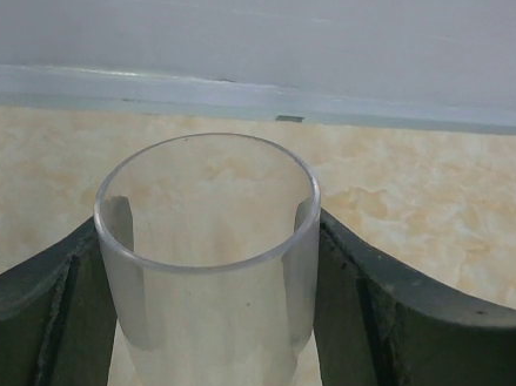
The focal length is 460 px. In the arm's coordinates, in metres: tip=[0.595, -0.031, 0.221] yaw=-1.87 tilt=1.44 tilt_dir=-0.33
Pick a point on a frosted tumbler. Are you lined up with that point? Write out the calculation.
Frosted tumbler: at (206, 216)
Spot straight below the gripper: (213, 223)
Error right in the picture ≈ -0.002 m
Error up in the picture ≈ 0.003 m
Picture right, in the arm's axes = (cos(yaw), sin(yaw)) = (cos(-1.87), sin(-1.87)) = (-0.295, -0.956)
Picture up, in the arm's axes = (-sin(yaw), cos(yaw)) = (0.956, -0.295)
Move = error right * picture right + error up * picture up = -0.002 * (-0.295, -0.956) + 0.003 * (0.956, -0.295) = (0.003, 0.001) m
Target = tip + move = (0.595, -0.031) + (0.003, 0.001) = (0.598, -0.030) m
Distance to move = sqrt(0.003^2 + 0.001^2) = 0.003 m
Lined up (within 0.02 m)? 0.003 < 0.02, so yes
